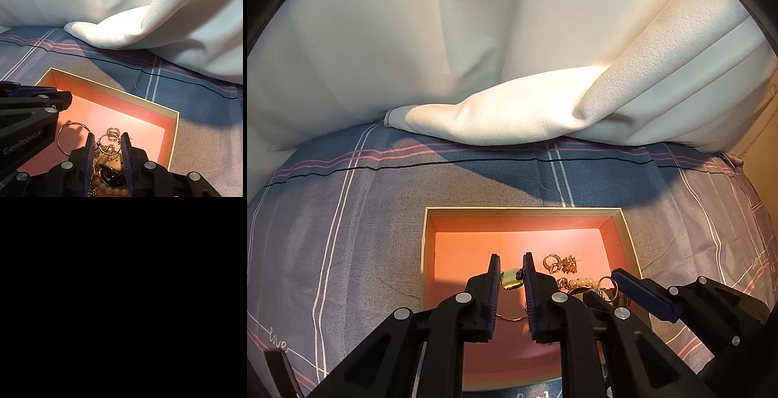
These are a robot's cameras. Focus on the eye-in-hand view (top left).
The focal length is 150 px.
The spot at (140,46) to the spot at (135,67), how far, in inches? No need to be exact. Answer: That's roughly 2 in.
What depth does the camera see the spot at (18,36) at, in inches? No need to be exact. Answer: Looks like 14 in.
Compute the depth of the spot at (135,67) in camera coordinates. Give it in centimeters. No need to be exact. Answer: Approximately 30 cm.
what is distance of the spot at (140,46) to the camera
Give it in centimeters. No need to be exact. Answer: Close to 27 cm.
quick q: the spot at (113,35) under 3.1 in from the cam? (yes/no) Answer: no
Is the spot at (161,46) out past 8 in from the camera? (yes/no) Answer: yes
